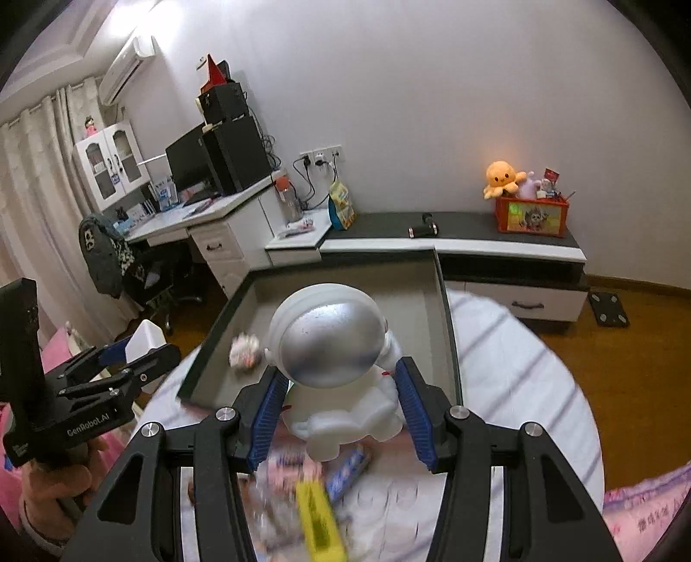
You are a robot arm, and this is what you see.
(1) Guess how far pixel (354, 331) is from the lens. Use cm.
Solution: 9.2 cm
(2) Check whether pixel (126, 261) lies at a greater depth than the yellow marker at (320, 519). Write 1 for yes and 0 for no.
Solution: 1
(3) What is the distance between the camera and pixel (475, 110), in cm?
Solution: 83.9 cm
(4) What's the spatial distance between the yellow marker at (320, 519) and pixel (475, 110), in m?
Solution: 1.341 m
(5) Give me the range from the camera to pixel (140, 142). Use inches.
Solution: 62.1 in
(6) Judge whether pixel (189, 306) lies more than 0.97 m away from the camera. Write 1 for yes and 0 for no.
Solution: 1
